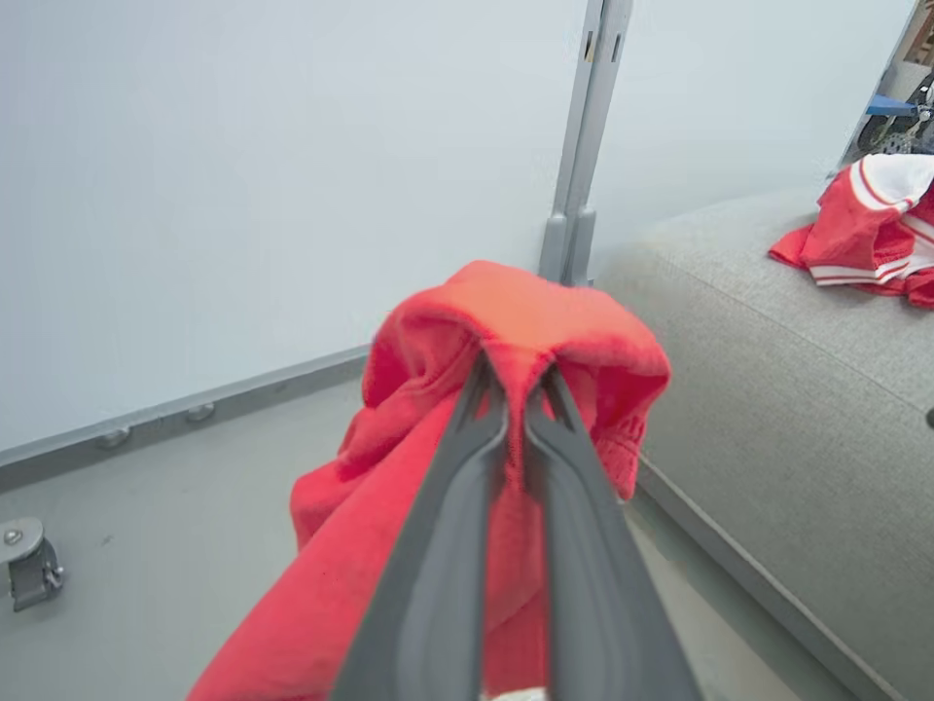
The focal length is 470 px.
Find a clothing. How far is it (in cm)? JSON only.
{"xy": [909, 237], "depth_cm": 38.3}
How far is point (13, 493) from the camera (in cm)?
52.8
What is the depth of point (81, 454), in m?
0.582
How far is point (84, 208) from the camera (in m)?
0.418
